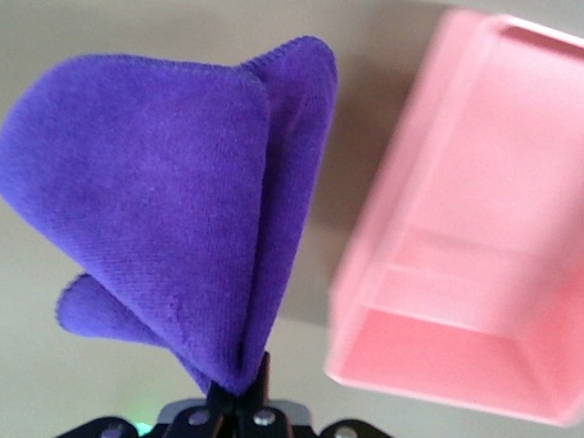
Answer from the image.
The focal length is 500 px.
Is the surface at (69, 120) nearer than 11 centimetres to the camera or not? Nope
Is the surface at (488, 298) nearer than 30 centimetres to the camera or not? Nope
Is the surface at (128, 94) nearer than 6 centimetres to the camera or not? Nope
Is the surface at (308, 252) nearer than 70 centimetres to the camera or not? Yep
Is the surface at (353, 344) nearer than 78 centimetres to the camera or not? Yep
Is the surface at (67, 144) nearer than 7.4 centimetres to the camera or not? Nope
